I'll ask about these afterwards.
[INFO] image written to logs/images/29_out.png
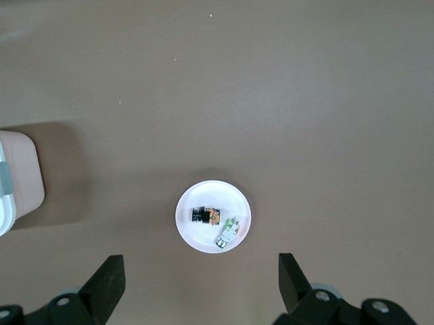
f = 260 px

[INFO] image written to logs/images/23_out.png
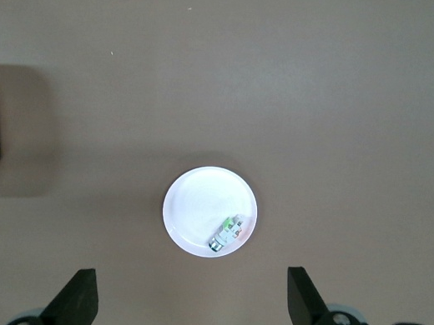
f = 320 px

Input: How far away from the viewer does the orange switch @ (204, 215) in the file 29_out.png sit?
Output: 63 cm.
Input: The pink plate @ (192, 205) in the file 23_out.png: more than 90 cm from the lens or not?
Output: No.
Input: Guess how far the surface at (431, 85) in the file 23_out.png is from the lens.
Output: 61 cm.
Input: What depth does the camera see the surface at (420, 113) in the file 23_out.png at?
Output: 62 cm.
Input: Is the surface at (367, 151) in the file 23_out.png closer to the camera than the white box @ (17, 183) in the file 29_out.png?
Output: No.
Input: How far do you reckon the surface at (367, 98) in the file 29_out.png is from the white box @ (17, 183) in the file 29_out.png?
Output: 80 cm.
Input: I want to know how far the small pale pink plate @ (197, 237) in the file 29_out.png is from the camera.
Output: 66 cm.
